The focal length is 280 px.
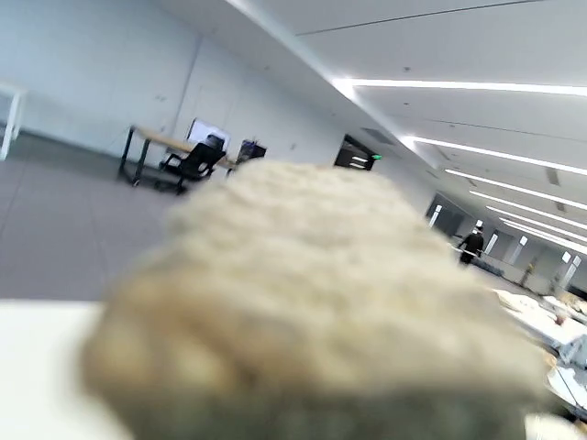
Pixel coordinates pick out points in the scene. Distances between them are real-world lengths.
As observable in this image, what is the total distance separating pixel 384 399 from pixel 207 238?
0.05 m

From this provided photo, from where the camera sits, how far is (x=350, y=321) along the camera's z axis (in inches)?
2.02

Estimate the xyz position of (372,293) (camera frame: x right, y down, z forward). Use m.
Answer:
(0.014, 0.012, 0.054)

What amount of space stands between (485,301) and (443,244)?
0.02 m

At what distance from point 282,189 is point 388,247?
31 mm

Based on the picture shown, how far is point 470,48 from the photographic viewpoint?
2366mm

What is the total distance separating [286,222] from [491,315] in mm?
46

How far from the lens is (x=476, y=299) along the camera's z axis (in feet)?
0.18

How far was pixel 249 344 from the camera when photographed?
0.05 m

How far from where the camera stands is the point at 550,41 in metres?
1.95

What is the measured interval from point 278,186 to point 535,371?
0.212ft

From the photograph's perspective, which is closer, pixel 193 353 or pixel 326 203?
pixel 193 353

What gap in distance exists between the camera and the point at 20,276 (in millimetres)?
1458

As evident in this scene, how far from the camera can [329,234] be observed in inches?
2.48

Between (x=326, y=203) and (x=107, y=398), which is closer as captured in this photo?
(x=107, y=398)

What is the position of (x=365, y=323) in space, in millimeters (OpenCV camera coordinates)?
(12, 16, 51)

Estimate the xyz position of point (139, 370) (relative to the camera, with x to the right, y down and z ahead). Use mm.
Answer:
(-27, 23, 46)

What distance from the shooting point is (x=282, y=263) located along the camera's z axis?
5.7 cm

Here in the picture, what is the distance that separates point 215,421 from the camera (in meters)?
0.05

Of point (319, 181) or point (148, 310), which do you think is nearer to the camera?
point (148, 310)
